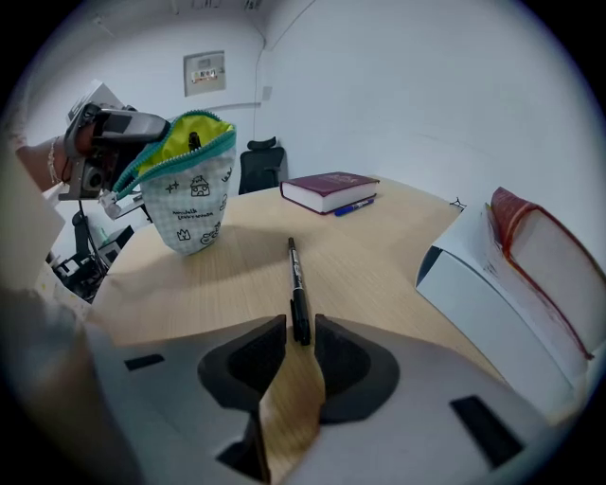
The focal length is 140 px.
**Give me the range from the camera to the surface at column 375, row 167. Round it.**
2 feet

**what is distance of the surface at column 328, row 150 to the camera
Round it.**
3 feet

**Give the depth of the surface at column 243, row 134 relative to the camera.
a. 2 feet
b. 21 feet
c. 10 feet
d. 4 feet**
d. 4 feet

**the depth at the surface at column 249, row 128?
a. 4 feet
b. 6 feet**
a. 4 feet

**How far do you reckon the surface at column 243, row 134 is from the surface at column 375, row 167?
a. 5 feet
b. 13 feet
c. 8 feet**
a. 5 feet

